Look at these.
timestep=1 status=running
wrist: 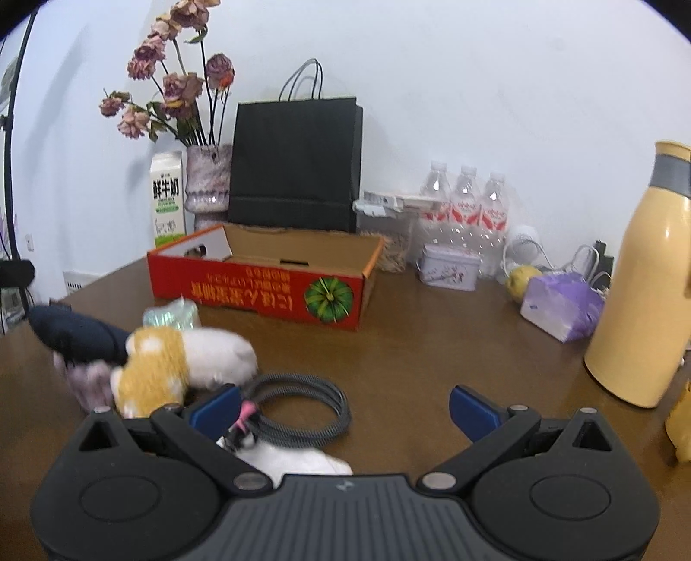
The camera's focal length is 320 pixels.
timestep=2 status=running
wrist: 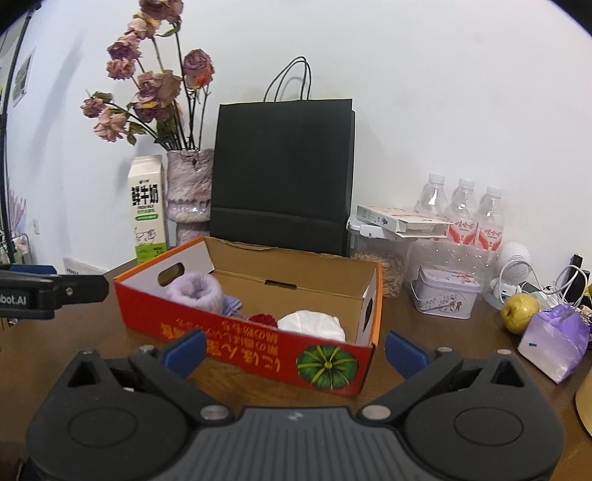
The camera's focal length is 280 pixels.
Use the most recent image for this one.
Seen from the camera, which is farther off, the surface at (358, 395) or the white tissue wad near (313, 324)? The white tissue wad near (313, 324).
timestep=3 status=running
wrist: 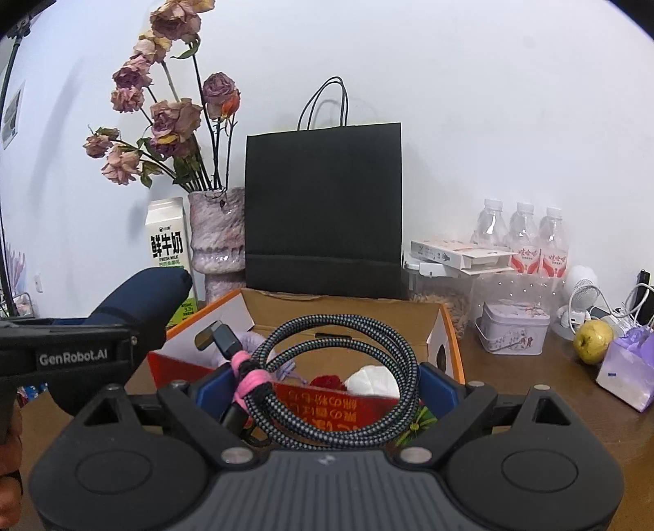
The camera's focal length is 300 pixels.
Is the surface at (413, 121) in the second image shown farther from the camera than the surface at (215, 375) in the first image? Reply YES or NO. YES.
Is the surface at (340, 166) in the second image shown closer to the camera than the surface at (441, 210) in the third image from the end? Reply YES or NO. YES.
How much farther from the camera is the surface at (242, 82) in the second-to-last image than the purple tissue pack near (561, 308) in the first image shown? 11 cm.
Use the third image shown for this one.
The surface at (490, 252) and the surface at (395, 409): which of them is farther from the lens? The surface at (490, 252).
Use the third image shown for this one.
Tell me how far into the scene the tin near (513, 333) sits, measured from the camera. About 39 cm.
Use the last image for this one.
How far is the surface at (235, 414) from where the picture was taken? About 12 cm.
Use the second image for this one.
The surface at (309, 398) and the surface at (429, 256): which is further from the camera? The surface at (429, 256).
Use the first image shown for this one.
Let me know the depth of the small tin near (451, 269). About 55 cm.
